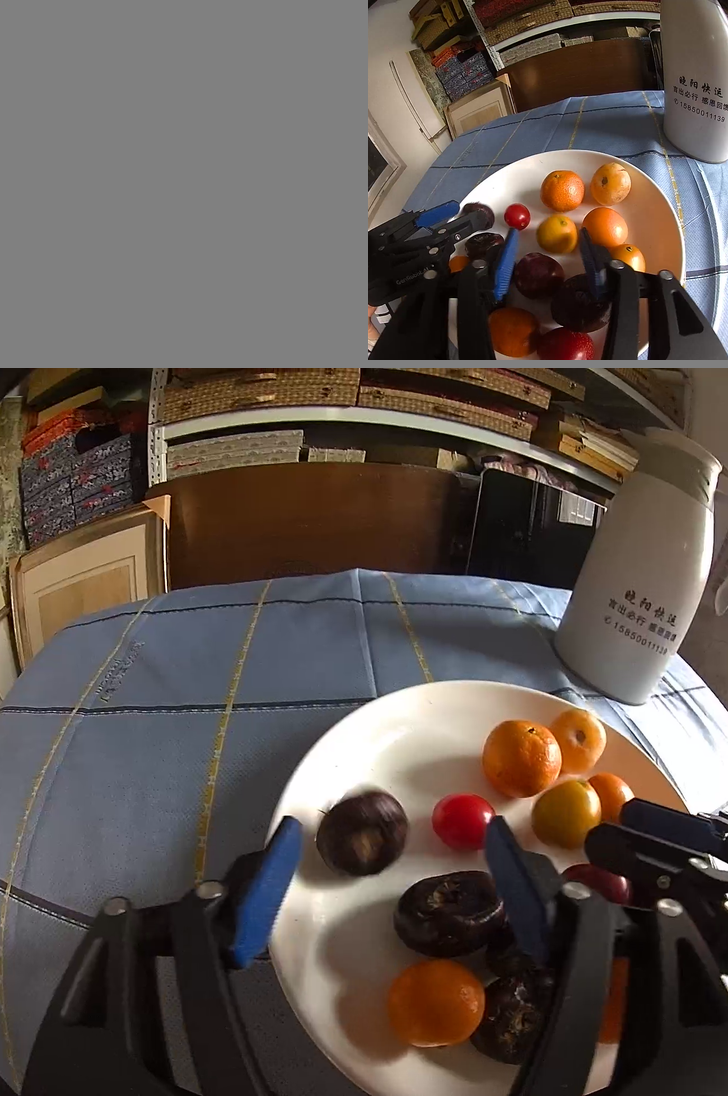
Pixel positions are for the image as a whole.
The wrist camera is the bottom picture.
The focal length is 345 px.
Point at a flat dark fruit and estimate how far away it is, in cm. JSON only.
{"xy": [450, 912], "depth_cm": 11.2}
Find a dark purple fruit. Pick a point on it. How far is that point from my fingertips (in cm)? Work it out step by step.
Where the fingertips would meet: pixel (391, 827), depth ≈ 13.1 cm
Dark purple fruit: pixel (362, 832), depth ≈ 14.1 cm
Ahead = object depth − fingertip depth = 14.1 − 13.1 = 1.0 cm
Right of the fingertips ≈ -1.2 cm
Down from the fingertips ≈ 0.6 cm
Total distance = √(ahead² + right² + down²) = √(1.0² + (-1.2)² + 0.6²) = 1.7 cm
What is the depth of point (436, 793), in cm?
19.1
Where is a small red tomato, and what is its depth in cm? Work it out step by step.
Location: (463, 821)
Edges: (450, 848), (470, 793)
Span in the image = √((470 − 450)² + (848 − 793)²) = 59 px
Physical span ≈ 2.8 cm
Depth = focal length × physical span / span in the image = 345 × 2.8 / 59 = 16.4 cm
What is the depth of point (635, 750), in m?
0.202
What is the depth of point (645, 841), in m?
0.097
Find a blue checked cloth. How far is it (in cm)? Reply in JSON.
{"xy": [173, 682], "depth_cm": 24.0}
